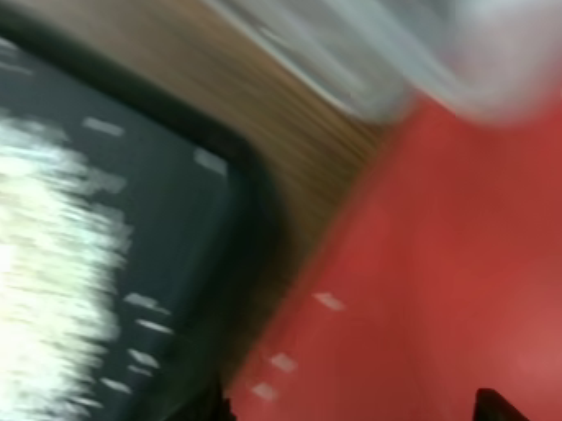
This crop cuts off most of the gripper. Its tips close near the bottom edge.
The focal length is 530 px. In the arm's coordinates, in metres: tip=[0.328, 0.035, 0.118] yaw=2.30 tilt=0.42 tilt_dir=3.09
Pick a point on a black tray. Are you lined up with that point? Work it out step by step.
Black tray: at (220, 177)
Spot straight below the gripper: (253, 258)
Error right in the picture ≈ -0.013 m
Error up in the picture ≈ 0.034 m
Picture right, in the arm's axes = (cos(yaw), sin(yaw)) = (cos(2.30), sin(2.30)) = (-0.666, 0.746)
Picture up, in the arm's axes = (-sin(yaw), cos(yaw)) = (-0.746, -0.666)
Move = error right × picture right + error up × picture up = -0.013 × (-0.666, 0.746) + 0.034 × (-0.746, -0.666) = (-0.017, -0.032) m
New position = tip + move = (0.328, 0.035) + (-0.017, -0.032) = (0.311, 0.003) m
Length of the move = √((-0.017)² + (-0.032)²) = 0.036 m
Lined up (within 0.02 m)? 0.036 ≥ 0.02, so no
